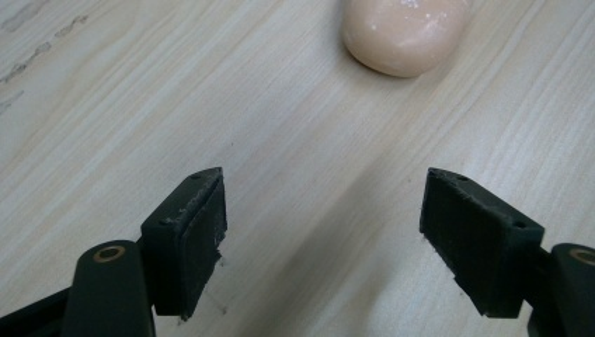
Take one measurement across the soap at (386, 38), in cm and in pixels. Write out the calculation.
Actual size ≈ 5.3 cm
Endpoints: (343, 38), (459, 38)
Apparent size = 459 - 343 = 116 px
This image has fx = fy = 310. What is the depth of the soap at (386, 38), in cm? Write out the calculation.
Depth = focal length × actual size / apparent size = 310 × 5.3 / 116 = 14.2 cm
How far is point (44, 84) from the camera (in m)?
0.151
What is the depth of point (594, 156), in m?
0.144
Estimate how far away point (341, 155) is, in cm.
14.3
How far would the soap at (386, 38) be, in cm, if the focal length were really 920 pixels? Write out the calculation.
Depth = focal length × actual size / apparent size = 920 × 5.3 / 116 = 42.0 cm
